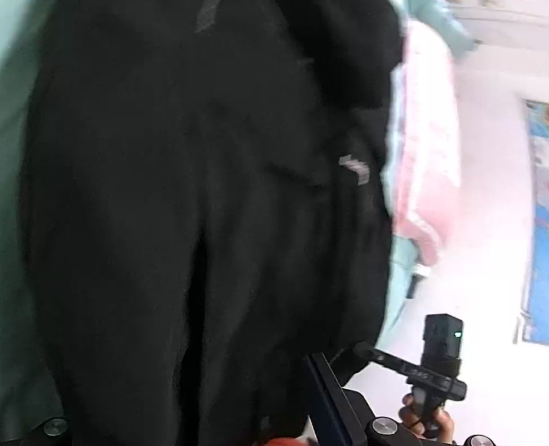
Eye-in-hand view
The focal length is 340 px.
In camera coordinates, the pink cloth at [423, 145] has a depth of 0.852 metres.
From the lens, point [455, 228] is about 1.139 metres away.
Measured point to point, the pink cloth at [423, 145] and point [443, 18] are 0.551 metres apart.
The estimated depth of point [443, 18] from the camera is 0.936 metres.
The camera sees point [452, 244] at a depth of 1.132 metres.
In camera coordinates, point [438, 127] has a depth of 0.892 metres.
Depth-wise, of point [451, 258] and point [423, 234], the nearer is point [423, 234].
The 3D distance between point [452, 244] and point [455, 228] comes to 0.058 metres.
